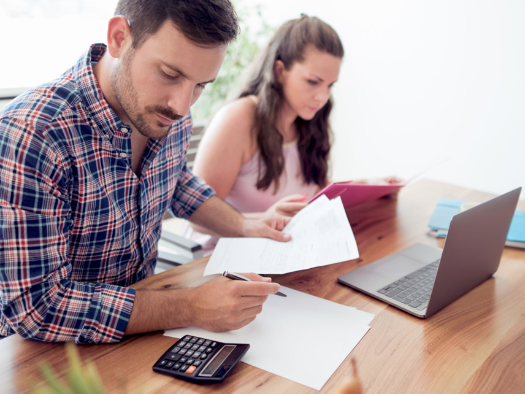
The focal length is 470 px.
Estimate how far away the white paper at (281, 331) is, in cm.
81.9
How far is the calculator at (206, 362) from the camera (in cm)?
72.6
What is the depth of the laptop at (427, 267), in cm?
99.5
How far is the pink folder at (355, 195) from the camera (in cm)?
129.2
